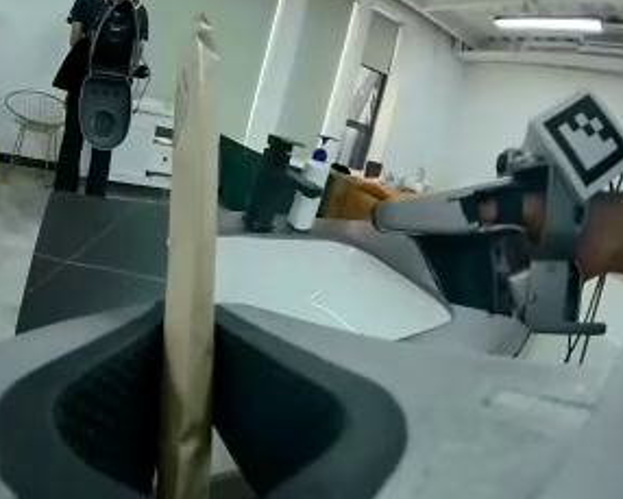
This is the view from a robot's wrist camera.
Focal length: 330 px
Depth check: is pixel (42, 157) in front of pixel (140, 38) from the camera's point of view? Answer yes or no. No.
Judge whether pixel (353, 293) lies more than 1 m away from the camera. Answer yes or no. No.
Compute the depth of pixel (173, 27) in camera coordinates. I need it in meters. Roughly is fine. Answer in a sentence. The range from the camera to pixel (173, 27) is 2.3 m.
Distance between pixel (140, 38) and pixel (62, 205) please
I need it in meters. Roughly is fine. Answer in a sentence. A straight line from pixel (140, 38) to pixel (62, 205) would be 1.6 m long.
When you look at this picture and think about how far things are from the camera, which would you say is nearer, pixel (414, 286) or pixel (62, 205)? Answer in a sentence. Of pixel (414, 286) and pixel (62, 205), the shallower in depth is pixel (62, 205).
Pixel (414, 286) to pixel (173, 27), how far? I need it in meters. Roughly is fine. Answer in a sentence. Measured point to point, pixel (414, 286) and pixel (173, 27) are 3.0 m apart.
